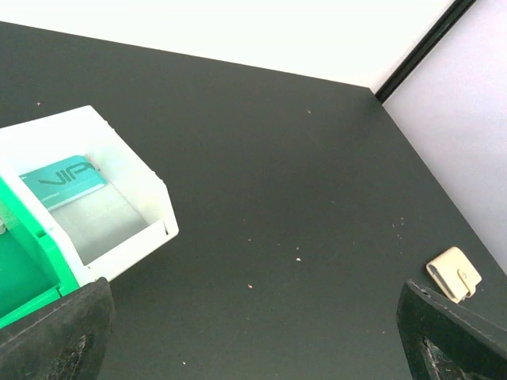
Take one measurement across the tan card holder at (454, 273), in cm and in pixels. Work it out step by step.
Real size ~ 8.8 cm
Edge pixels: (439, 255), (470, 295)
Size in pixels = sqrt((470 - 439)**2 + (295 - 255)**2) = 51 px
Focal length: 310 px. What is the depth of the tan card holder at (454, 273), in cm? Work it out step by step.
Depth = focal length * real size / size in pixels = 310 * 8.8 / 51 = 53.5 cm
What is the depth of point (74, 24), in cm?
55.6
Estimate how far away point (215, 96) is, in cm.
60.1
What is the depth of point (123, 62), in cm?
55.2
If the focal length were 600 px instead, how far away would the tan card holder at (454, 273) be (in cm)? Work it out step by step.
Depth = focal length * real size / size in pixels = 600 * 8.8 / 51 = 103.5 cm
